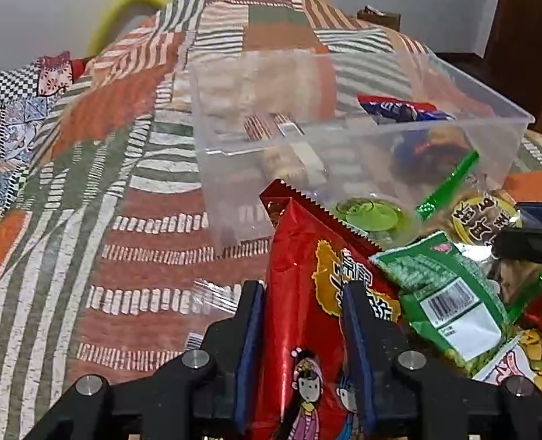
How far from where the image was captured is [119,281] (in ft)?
0.701

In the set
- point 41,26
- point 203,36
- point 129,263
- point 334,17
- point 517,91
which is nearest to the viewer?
point 129,263

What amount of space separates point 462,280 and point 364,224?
0.210 ft

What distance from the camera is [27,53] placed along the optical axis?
1.200m

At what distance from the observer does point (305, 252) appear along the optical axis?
121 mm

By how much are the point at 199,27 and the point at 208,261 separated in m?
0.472

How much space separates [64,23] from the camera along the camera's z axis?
3.907 ft

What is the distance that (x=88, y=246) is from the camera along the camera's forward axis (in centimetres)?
23.5

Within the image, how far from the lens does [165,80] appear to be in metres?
0.390

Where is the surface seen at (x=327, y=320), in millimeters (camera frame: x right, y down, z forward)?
(17, 32, 110)

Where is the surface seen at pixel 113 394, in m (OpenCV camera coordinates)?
(-0.037, 0.041, 0.071)

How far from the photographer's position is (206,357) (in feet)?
0.260

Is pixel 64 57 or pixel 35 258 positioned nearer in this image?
pixel 35 258

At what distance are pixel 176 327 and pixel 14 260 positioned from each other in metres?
0.158

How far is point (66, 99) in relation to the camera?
54.7 centimetres

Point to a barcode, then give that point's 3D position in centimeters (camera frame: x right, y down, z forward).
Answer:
(444, 297), at (7.7, 3.6, 14.5)

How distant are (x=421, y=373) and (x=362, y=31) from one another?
1.959ft

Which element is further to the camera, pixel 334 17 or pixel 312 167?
pixel 334 17
